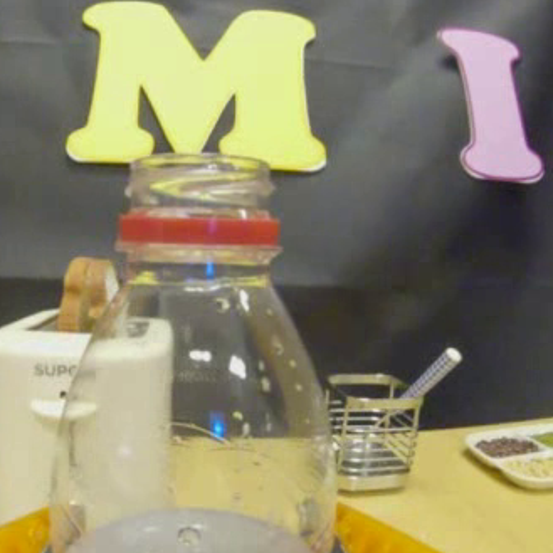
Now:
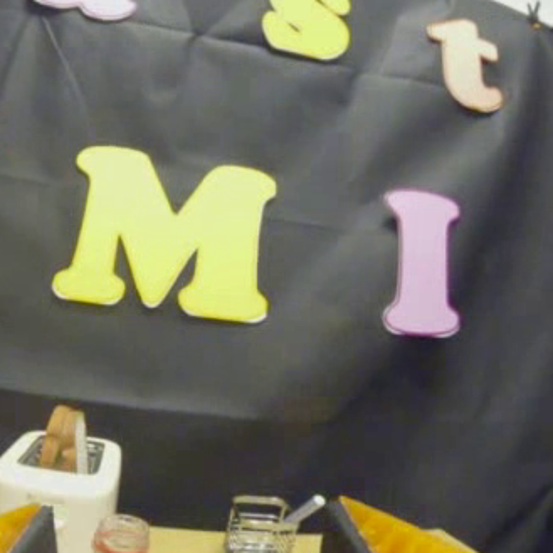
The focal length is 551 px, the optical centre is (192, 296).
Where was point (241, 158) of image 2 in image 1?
[270, 4]
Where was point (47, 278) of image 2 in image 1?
[60, 140]
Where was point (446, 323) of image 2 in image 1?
[529, 167]
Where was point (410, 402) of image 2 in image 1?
[502, 264]
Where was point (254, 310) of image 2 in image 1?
[311, 156]
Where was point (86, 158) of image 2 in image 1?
[93, 15]
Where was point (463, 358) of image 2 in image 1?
[549, 214]
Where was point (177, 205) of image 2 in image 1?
[204, 52]
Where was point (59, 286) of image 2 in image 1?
[75, 148]
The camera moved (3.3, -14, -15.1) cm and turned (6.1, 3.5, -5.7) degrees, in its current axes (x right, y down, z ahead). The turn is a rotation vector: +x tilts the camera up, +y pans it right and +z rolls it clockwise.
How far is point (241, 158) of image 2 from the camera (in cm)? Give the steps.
In image 1: (270, 4)
Lens distortion: too large to triangulate
Depth ≈ 91.1 cm
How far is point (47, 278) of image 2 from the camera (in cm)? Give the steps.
In image 1: (60, 140)
Lens distortion: too large to triangulate
Depth ≈ 82.2 cm
